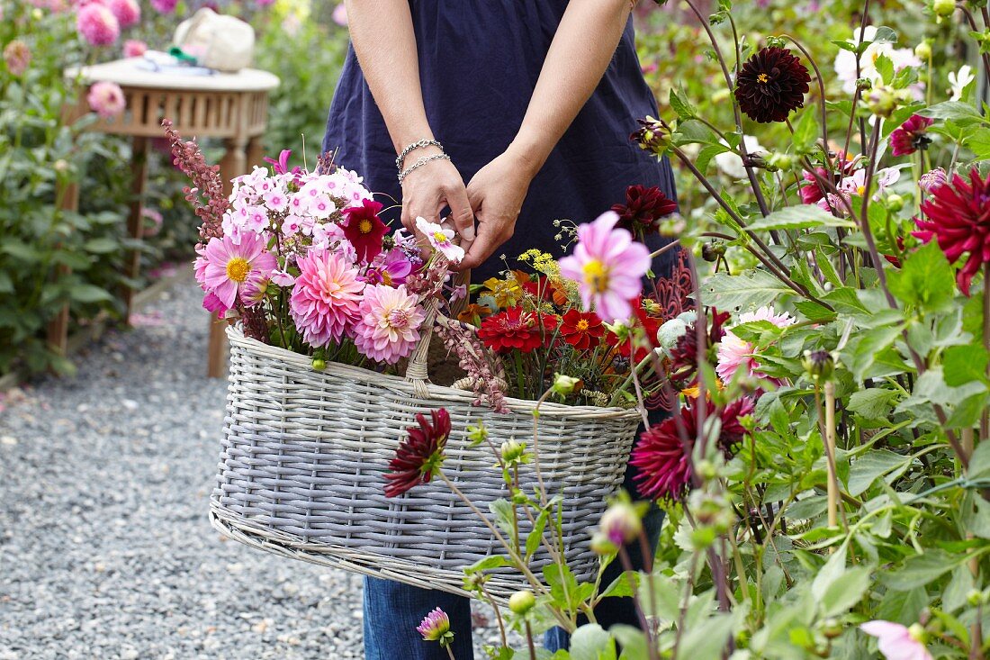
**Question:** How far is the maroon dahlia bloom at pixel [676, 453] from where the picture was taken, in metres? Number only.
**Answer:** 1.51

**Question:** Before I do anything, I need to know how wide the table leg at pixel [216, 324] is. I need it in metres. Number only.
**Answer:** 0.05

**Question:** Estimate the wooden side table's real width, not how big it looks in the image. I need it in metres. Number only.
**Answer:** 0.52

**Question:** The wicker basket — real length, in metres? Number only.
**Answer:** 0.43

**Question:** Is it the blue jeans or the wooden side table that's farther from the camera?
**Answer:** wooden side table

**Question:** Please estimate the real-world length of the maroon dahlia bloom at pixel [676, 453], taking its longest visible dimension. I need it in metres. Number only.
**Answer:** 0.13

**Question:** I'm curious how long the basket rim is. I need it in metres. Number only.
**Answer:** 0.45

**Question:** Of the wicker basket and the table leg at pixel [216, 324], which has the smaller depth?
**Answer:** wicker basket

